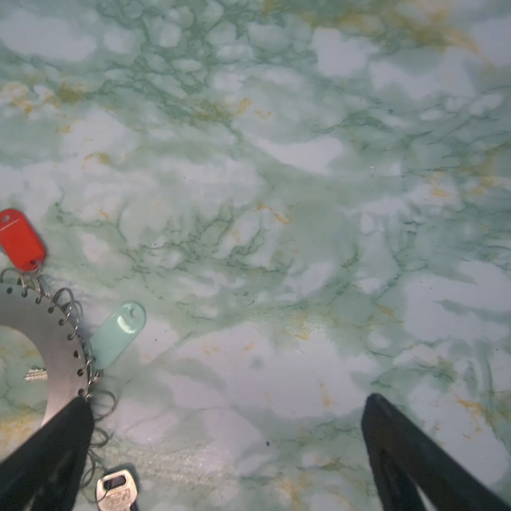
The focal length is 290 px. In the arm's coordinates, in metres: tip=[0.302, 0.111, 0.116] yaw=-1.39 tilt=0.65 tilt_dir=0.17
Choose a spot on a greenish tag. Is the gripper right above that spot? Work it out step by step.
Greenish tag: pixel (116, 332)
Going straight down, the gripper lands at: (221, 354)
Error right in the picture ≈ -0.074 m
Error up in the picture ≈ 0.013 m
Picture right, in the arm's axes = (cos(yaw), sin(yaw)) = (cos(-1.39), sin(-1.39)) = (0.180, -0.984)
Picture up, in the arm's axes = (-sin(yaw), cos(yaw)) = (0.984, 0.180)
Move = error right × picture right + error up × picture up = -0.074 × (0.180, -0.984) + 0.013 × (0.984, 0.180) = (-0.001, 0.075) m
Goal = tip + move = (0.302, 0.111) + (-0.001, 0.075) = (0.301, 0.186) m
Distance to move = √((-0.001)² + 0.075²) = 0.075 m
Lined up (within 0.02 m)? 0.075 ≥ 0.02, so no
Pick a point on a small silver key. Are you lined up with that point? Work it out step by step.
Small silver key: pixel (116, 492)
Going straight down, the gripper lands at: (221, 354)
Error right in the picture ≈ -0.068 m
Error up in the picture ≈ -0.080 m
Picture right, in the arm's axes = (cos(yaw), sin(yaw)) = (cos(-1.39), sin(-1.39)) = (0.180, -0.984)
Picture up, in the arm's axes = (-sin(yaw), cos(yaw)) = (0.984, 0.180)
Move = error right × picture right + error up × picture up = -0.068 × (0.180, -0.984) + (-0.080) × (0.984, 0.180) = (-0.091, 0.053) m
Goal = tip + move = (0.302, 0.111) + (-0.091, 0.053) = (0.211, 0.164) m
Distance to move = √((-0.091)² + 0.053²) = 0.105 m
Lined up (within 0.02 m)? 0.105 ≥ 0.02, so no
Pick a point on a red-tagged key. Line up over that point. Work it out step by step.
Red-tagged key: pixel (20, 242)
Going straight down, the gripper lands at: (221, 354)
Error right in the picture ≈ -0.146 m
Error up in the picture ≈ 0.073 m
Picture right, in the arm's axes = (cos(yaw), sin(yaw)) = (cos(-1.39), sin(-1.39)) = (0.180, -0.984)
Picture up, in the arm's axes = (-sin(yaw), cos(yaw)) = (0.984, 0.180)
Move = error right × picture right + error up × picture up = -0.146 × (0.180, -0.984) + 0.073 × (0.984, 0.180) = (0.046, 0.157) m
Goal = tip + move = (0.302, 0.111) + (0.046, 0.157) = (0.348, 0.268) m
Distance to move = √(0.046² + 0.157²) = 0.164 m
Lined up to begin with (within 0.02 m)? 0.164 ≥ 0.02, so no
